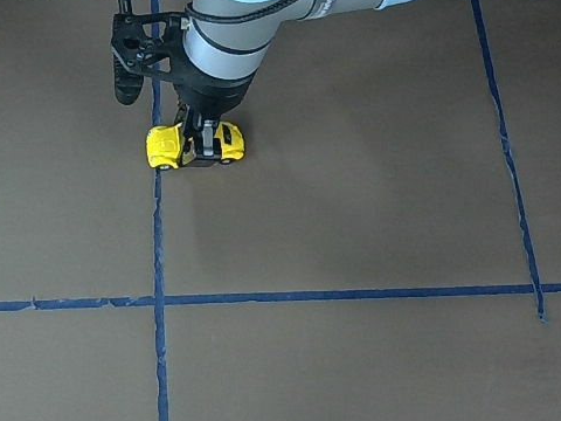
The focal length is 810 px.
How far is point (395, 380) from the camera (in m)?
0.810
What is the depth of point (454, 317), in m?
0.842
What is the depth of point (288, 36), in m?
0.974
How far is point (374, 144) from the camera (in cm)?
91.9
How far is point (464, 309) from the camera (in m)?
0.845
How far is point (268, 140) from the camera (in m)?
0.918
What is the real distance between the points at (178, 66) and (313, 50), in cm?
30.0
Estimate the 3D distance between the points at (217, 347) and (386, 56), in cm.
41.1
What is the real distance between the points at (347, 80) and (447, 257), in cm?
24.2
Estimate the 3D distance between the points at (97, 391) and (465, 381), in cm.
36.8
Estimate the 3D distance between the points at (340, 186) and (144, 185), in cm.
21.7
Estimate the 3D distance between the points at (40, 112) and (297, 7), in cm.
38.5
